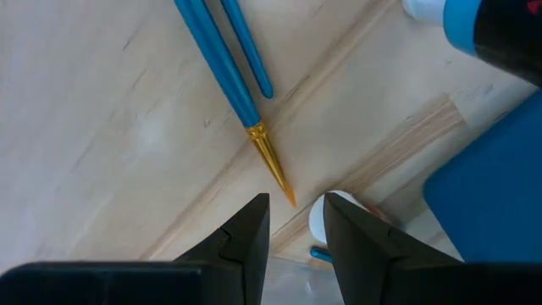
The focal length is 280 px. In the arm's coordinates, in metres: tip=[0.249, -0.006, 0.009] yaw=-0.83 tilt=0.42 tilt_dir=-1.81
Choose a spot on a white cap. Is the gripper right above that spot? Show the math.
White cap: pixel (420, 13)
Going straight down, the gripper lands at: (284, 168)
Offset right in the image ≈ 0.041 m
Offset up in the image ≈ 0.064 m
Image right, in the arm's axes = (cos(yaw), sin(yaw)) = (cos(-0.83), sin(-0.83)) = (0.675, -0.738)
Image up, in the arm's axes = (-sin(yaw), cos(yaw)) = (0.738, 0.675)
Move = offset right · image right + offset up · image up = 0.041 · (0.675, -0.738) + 0.064 · (0.738, 0.675) = (0.075, 0.013) m
Target = tip + move = (0.249, -0.006) + (0.075, 0.013) = (0.324, 0.007) m
Distance to move = √(0.075² + 0.013²) = 0.076 m
Lined up (within 0.02 m)? 0.076 ≥ 0.02, so no
